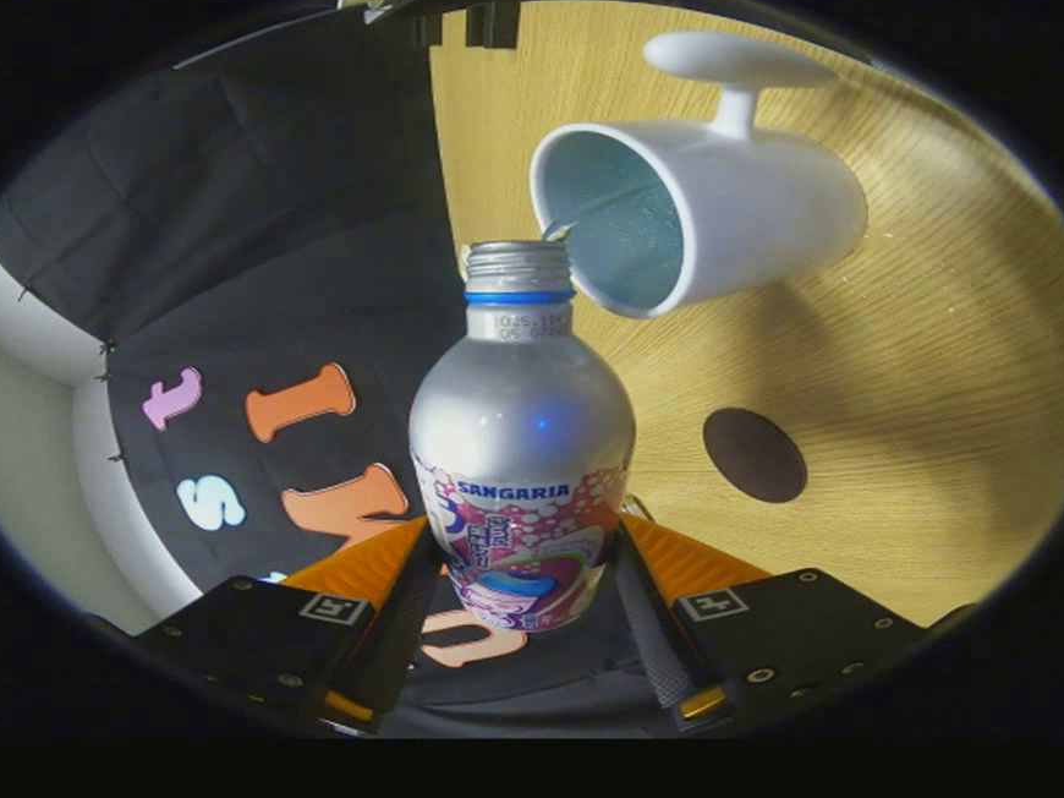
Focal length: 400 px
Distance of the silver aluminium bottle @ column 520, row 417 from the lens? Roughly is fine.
roughly 9 centimeters
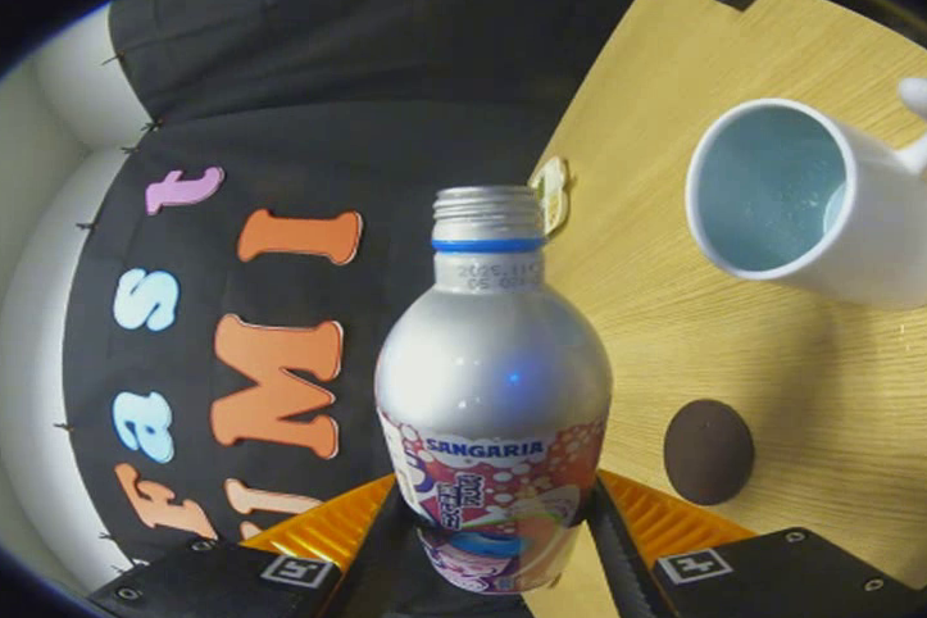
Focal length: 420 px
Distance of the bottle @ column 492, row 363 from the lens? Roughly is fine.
roughly 9 centimeters
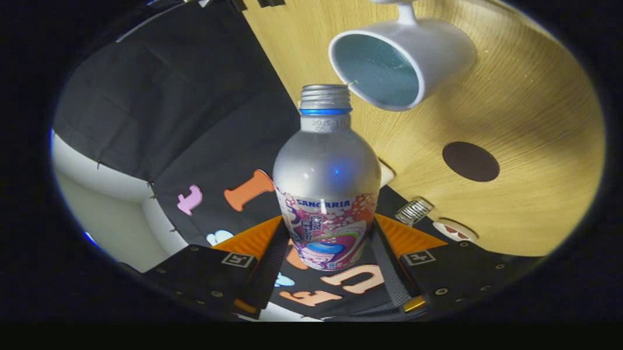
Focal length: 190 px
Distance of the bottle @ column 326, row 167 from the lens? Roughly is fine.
roughly 9 centimeters
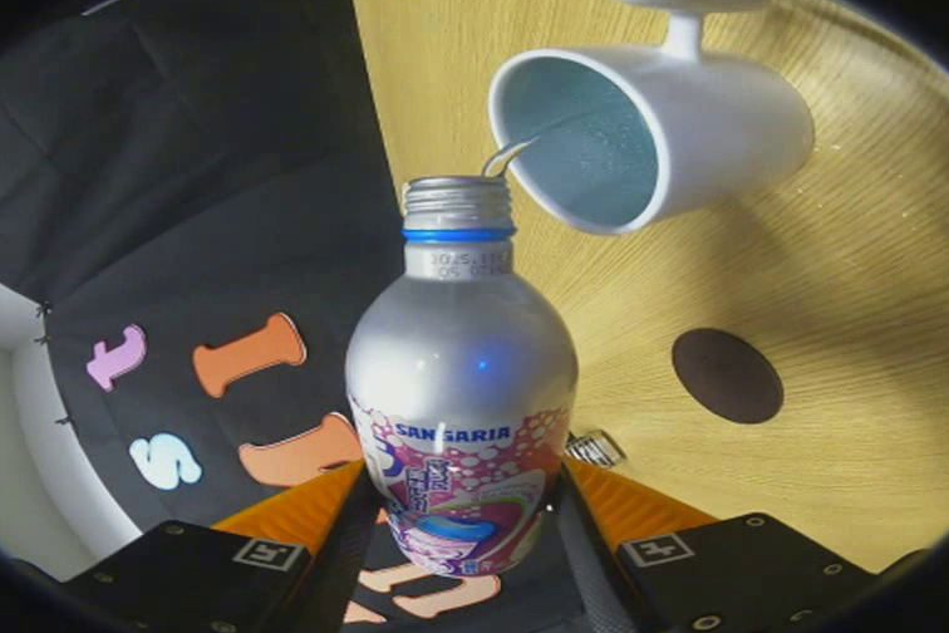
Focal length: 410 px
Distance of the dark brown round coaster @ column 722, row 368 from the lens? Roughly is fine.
roughly 20 centimeters
